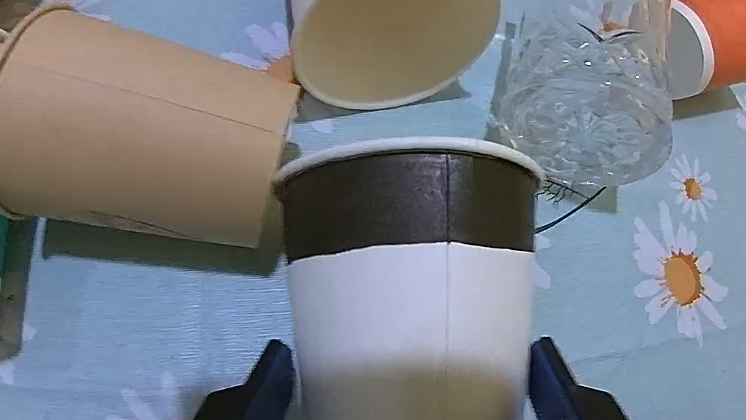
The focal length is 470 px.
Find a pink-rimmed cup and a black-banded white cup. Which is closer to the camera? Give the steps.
Pink-rimmed cup: pixel (392, 10), depth ≈ 13.8 cm
Black-banded white cup: pixel (409, 239), depth ≈ 9.5 cm
Comparison: 9.5 < 13.8
Closer to the camera: black-banded white cup
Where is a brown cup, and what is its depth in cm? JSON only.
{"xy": [102, 122], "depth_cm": 9.6}
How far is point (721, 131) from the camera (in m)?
0.240
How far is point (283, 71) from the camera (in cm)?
17.7
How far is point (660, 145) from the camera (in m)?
0.159
